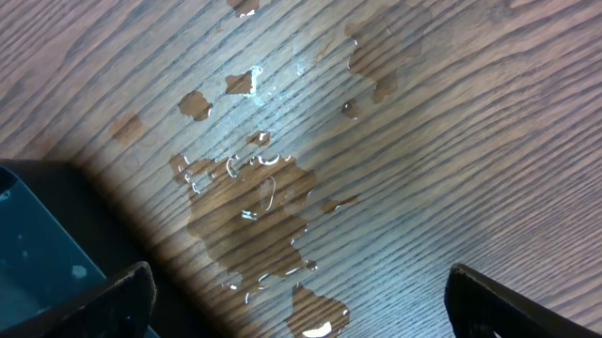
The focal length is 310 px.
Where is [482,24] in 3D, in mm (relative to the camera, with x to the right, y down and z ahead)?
(97, -75, 159)

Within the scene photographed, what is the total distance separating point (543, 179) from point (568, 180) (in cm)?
1.4

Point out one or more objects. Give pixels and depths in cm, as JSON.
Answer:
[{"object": "wooden table", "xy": [451, 113], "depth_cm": 16.7}, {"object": "puddle", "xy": [254, 216], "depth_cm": 18.0}]

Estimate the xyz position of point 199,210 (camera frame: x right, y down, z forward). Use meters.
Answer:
(-0.058, 0.025, 0.181)

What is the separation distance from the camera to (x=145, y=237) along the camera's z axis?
0.184 m

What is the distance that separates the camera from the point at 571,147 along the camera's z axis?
0.551 ft

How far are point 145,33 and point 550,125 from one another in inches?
8.97

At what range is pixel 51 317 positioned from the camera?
61 millimetres

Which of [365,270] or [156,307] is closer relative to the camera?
[156,307]

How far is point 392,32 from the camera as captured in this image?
16.1 cm

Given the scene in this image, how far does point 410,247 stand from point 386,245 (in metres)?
0.015

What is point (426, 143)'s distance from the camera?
0.170 m

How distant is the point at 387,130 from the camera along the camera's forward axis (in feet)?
0.555

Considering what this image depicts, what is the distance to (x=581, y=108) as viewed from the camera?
16.4 centimetres

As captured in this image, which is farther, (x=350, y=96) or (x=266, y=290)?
(x=266, y=290)

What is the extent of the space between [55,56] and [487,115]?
0.795 feet

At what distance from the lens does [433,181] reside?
0.568 feet
